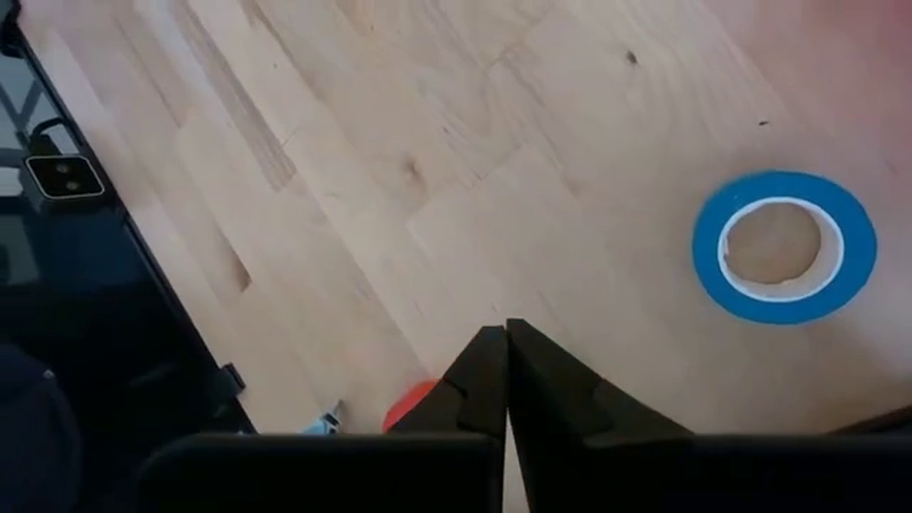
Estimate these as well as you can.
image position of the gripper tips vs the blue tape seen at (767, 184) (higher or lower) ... lower
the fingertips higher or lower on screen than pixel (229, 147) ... lower
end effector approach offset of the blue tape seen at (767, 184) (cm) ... 8.4
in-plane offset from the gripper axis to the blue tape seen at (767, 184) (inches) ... right by 4.4, then up by 0.8
